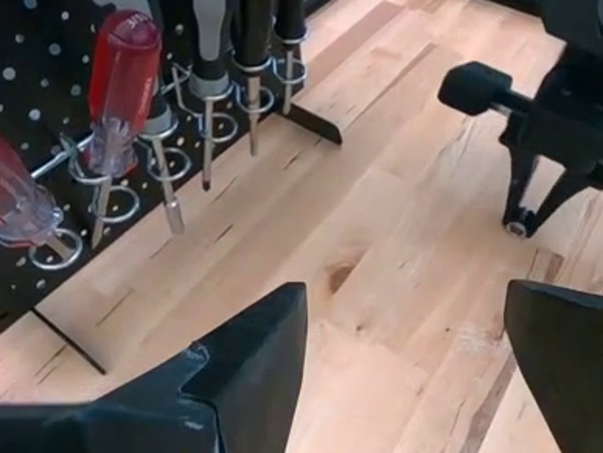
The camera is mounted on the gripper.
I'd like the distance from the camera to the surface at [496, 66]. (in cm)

51.4 centimetres.

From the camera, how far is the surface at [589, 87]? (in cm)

28.5 centimetres.

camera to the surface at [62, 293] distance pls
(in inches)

14.9 inches.

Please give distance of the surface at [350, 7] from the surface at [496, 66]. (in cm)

19.1 centimetres.

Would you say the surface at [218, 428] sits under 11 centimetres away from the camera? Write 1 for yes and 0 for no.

1

